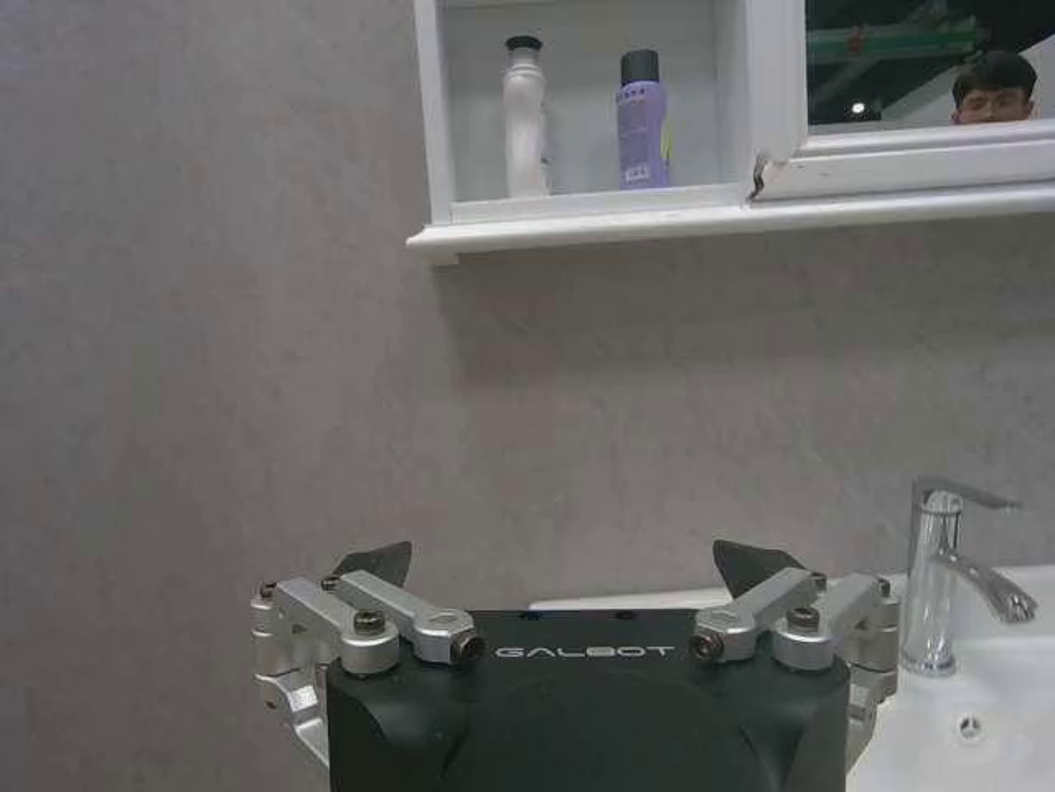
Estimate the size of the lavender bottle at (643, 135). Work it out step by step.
True size ≈ 11.9 cm
Edges: (640, 50), (646, 187)
Apparent size = √((646 − 640)² + (187 − 50)²) = 137 px
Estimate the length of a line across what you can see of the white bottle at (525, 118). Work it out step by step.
True size ≈ 13.9 cm
Edges: (522, 36), (528, 195)
Apparent size = √((528 − 522)² + (195 − 36)²) = 159 px
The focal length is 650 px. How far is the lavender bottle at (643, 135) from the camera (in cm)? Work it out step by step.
Distance = focal length × true size ÷ apparent size = 650 × 11.9 ÷ 137 = 56.5 cm
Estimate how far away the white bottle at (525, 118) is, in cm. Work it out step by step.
Distance = focal length × true size ÷ apparent size = 650 × 13.9 ÷ 159 = 56.8 cm
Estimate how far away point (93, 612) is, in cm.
69.5
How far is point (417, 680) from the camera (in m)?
0.12
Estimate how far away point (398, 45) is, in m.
0.63
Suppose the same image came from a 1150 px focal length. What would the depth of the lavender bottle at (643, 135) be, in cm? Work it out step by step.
Distance = focal length × true size ÷ apparent size = 1150 × 11.9 ÷ 137 = 99.9 cm
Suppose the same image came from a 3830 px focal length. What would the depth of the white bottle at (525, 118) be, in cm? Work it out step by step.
Distance = focal length × true size ÷ apparent size = 3830 × 13.9 ÷ 159 = 334.8 cm
